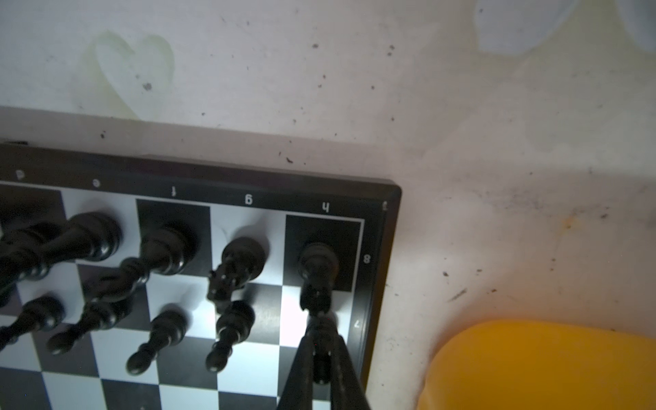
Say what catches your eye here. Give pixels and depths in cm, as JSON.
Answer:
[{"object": "yellow tray", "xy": [532, 362], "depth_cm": 9.4}, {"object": "black pawn", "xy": [320, 362], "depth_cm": 8.1}, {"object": "corner rook", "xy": [317, 265], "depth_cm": 9.1}]

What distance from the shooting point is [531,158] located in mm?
103

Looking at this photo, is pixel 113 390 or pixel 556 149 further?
pixel 113 390

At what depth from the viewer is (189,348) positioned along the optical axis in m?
0.116

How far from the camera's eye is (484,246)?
0.376 feet

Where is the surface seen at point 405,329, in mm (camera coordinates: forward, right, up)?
(128, 47, -59)

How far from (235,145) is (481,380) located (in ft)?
0.469

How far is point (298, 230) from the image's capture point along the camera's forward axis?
98 mm

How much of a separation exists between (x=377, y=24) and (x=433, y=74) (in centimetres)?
3.0

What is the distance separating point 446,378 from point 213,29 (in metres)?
0.178

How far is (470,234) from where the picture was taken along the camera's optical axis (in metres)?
0.113

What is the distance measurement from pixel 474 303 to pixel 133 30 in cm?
19.9

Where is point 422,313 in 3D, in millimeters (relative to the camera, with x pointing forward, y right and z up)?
(125, 55, -49)

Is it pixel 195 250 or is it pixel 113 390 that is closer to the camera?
pixel 195 250

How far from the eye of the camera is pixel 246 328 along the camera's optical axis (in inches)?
4.16

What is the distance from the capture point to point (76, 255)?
3.42 inches

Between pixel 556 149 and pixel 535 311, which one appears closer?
pixel 556 149

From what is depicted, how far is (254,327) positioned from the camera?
0.111 meters
